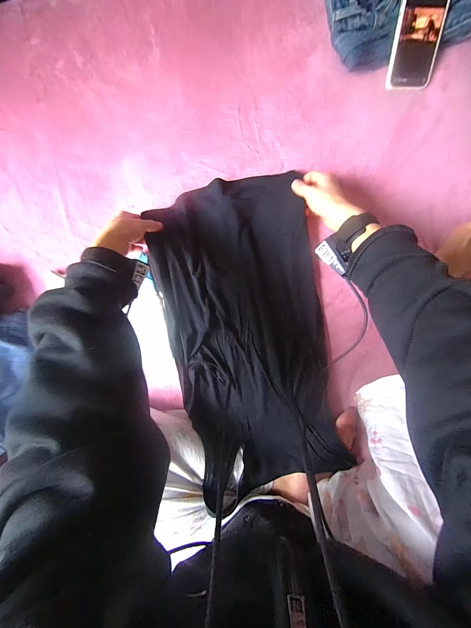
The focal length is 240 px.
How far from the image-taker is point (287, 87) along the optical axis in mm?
472

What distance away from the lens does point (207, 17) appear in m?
0.464

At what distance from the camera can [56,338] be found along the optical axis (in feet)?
0.873

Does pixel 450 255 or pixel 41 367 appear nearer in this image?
pixel 41 367

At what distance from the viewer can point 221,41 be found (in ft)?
1.537

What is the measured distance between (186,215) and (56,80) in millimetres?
396

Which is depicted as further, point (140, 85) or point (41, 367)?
point (140, 85)

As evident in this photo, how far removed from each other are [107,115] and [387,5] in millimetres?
549

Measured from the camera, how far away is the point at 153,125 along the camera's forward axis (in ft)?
1.573

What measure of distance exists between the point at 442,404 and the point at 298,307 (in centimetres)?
29.9

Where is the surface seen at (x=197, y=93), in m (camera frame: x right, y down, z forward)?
(-0.075, -0.440, 0.473)

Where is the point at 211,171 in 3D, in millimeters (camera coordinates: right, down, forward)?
(-49, -285, 477)

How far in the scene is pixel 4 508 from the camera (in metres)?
0.182

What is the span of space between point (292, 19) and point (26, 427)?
2.569 feet

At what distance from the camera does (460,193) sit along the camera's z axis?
460 millimetres

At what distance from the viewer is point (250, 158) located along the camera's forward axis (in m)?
0.476

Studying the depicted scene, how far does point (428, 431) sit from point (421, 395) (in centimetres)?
3.0

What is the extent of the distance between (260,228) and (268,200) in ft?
0.174

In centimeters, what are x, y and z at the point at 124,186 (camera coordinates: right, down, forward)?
(-22.8, -26.3, 48.9)

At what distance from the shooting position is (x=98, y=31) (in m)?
0.478

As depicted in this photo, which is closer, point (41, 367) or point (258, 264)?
point (41, 367)
